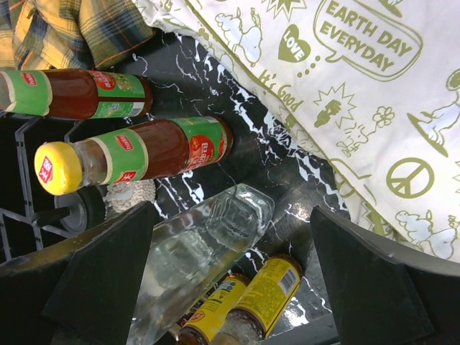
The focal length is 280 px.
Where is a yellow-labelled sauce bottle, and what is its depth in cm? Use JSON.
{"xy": [251, 320], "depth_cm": 22.7}
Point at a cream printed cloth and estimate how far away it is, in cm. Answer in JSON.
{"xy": [358, 77], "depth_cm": 20.4}
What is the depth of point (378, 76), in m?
0.199
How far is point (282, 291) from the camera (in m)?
0.266
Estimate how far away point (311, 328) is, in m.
0.327
